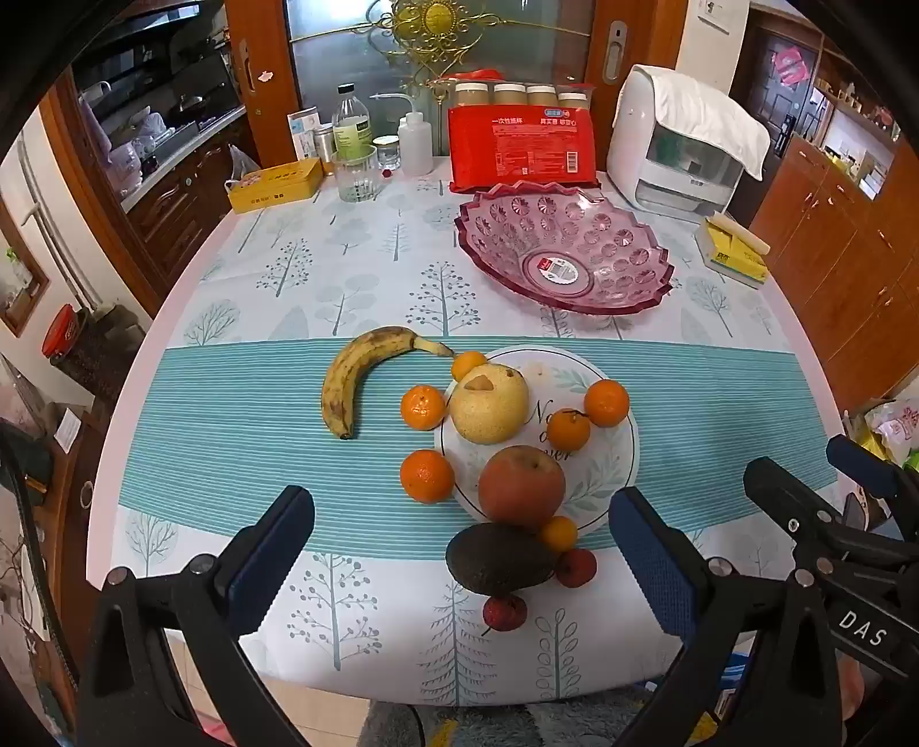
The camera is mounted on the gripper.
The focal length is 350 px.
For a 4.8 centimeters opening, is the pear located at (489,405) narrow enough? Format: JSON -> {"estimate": false}
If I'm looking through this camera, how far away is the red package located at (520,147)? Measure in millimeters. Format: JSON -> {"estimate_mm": 490}
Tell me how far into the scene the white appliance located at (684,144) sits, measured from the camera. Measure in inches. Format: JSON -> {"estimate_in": 16.4}
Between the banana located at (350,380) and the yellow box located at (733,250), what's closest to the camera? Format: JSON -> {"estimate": "banana"}
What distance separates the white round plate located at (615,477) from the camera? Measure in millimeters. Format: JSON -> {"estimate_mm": 307}
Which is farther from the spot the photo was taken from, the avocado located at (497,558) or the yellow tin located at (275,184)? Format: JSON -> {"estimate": "yellow tin"}
